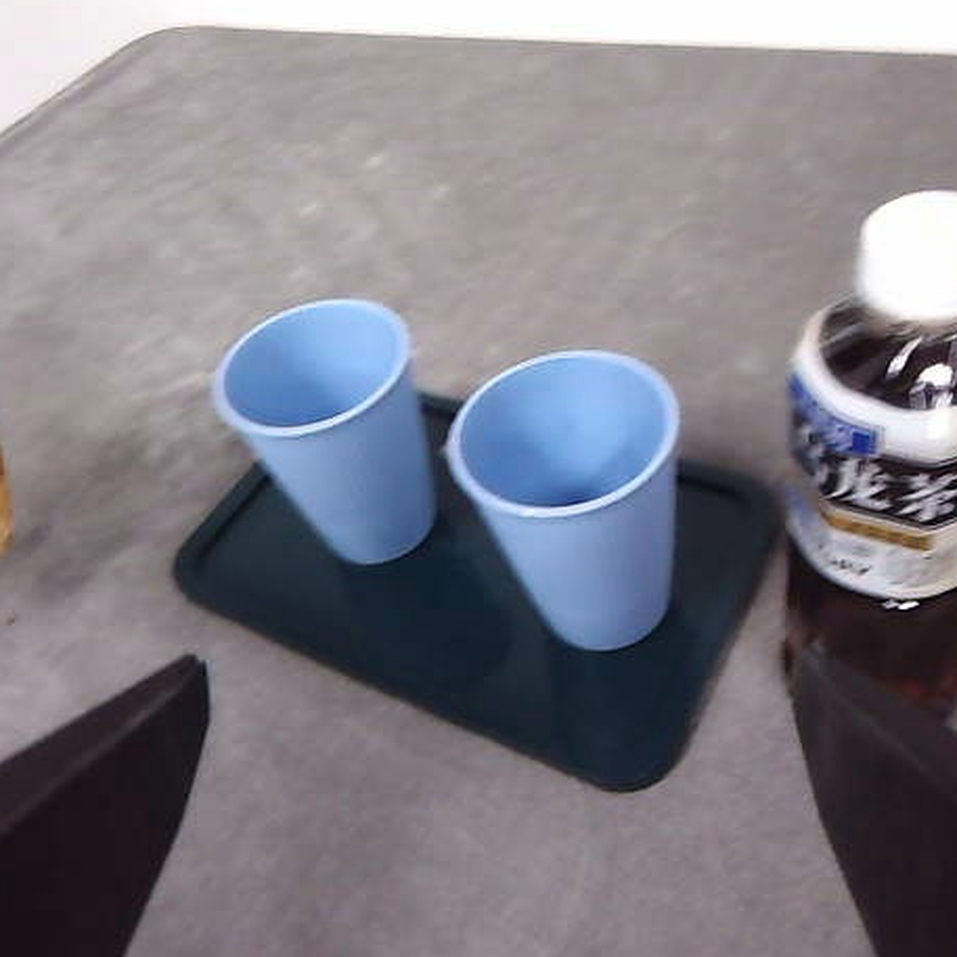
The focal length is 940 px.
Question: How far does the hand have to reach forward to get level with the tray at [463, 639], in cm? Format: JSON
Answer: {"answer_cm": 25.1}

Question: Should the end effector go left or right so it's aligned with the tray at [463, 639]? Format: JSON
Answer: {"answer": "left"}

